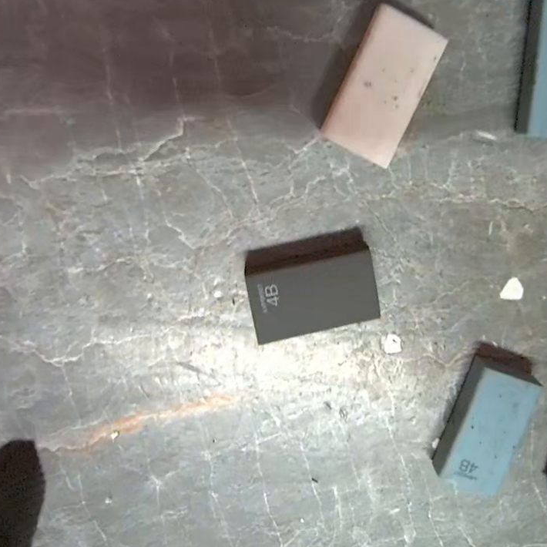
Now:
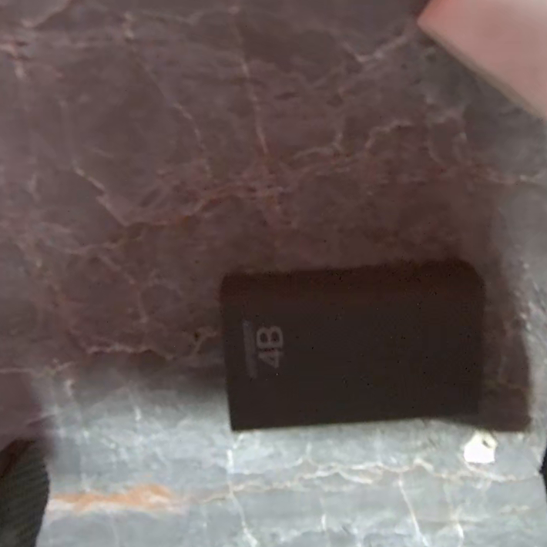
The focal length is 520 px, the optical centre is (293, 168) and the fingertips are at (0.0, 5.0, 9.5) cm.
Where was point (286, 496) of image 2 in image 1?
[292, 388]
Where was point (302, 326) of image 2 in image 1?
[287, 284]
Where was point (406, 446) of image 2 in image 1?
[352, 347]
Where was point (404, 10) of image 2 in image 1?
[313, 127]
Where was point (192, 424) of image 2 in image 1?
[237, 351]
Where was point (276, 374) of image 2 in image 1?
[276, 309]
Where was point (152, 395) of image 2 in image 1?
[214, 339]
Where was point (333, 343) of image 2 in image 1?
[303, 289]
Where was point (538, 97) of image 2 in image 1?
[376, 158]
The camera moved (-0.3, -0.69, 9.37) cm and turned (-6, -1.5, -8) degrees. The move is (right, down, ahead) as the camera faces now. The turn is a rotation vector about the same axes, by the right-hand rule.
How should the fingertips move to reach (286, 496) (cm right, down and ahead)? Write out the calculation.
Same point in image 1: (292, 388)
Lens distortion: small
Without the rotation = (292, 388) rotated by (6, 1.5, 8) degrees = (280, 325)
Disparity in y = 325 - 496 = -171 px
Pixels from centre = 325 - 168 = 157 px
Depth = (focal length * move down - pixels from centre * move ahead) / disparity = (520 * (-0.69) - 157 * 9.37) / (-171) = (-358.8 - 1471.09) / (-171) = -1829.89 / (-171) = 10.7 cm
Right of the camera ~ -0.1 cm
Down from the camera ~ 6.3 cm
From the fingertips = (right, down, depth) - fingertips = (-0.1, 6.3, 10.7) - (0.0, 5.0, 9.5) = (-0.1, 1.3, 1.2) cm
Would the fingertips close on that exact spot? maybe
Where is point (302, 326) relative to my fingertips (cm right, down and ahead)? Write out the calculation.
Same point in image 1: (287, 284)
Lens distortion: small
Without the rotation = (287, 284) rotated by (6, 1.5, 8) degrees = (289, 227)
Disparity in y = 227 - 326 = -99 px
Pixels from centre = 227 - 168 = 59 px
Depth = (focal length * move down - pixels from centre * move ahead) / disparity = (520 * (-0.69) - 59 * 9.37) / (-99) = (-358.8 - 552.83) / (-99) = -911.63 / (-99) = 9.2 cm
Right of the camera ~ 0.2 cm
Down from the camera ~ 2.6 cm
From the fingertips = (right, down, depth) - fingertips = (0.2, 2.6, 9.2) - (0.0, 5.0, 9.5) = (0.2, -2.4, -0.3) cm
Would the fingertips close on that exact spot? no
